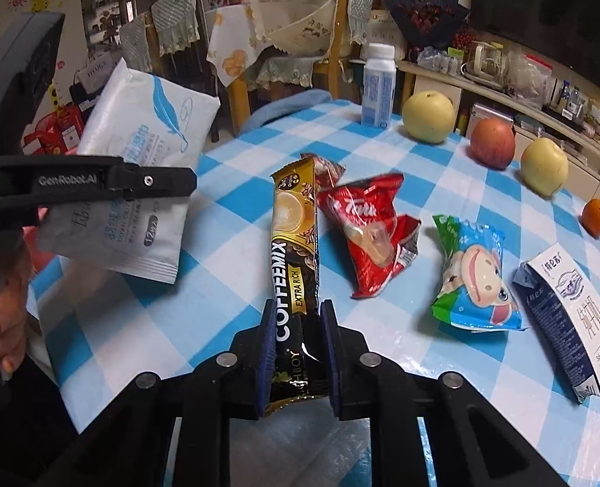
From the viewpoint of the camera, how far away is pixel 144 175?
11.9 centimetres

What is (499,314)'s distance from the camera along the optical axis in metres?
0.130

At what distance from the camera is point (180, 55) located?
1.116 metres

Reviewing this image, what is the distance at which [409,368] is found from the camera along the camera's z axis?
5.33 inches

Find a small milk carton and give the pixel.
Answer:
(572, 319)

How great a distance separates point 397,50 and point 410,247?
147.1 centimetres

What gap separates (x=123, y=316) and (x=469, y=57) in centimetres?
153.7

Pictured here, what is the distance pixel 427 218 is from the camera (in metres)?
0.227

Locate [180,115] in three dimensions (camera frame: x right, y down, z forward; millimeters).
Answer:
(-77, -82, 147)

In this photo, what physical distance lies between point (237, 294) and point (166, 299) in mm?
54

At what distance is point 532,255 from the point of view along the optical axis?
0.615 ft

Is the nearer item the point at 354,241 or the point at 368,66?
the point at 354,241

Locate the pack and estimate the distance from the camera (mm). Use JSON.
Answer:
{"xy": [146, 126], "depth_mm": 128}

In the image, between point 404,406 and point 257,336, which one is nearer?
point 404,406

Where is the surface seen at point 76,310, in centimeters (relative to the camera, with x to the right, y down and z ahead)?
(-18.6, 5.7, 16.1)

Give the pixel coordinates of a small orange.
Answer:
[596,216]

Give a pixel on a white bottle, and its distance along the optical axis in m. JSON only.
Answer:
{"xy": [379, 87], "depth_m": 0.332}

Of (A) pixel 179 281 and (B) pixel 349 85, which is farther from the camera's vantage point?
(B) pixel 349 85

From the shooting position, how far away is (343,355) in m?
0.082

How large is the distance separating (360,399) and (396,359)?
9.0 cm

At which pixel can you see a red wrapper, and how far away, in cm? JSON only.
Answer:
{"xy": [371, 231], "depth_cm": 17.6}

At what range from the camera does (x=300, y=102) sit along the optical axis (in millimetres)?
452

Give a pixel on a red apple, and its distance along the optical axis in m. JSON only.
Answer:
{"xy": [493, 142], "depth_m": 0.273}
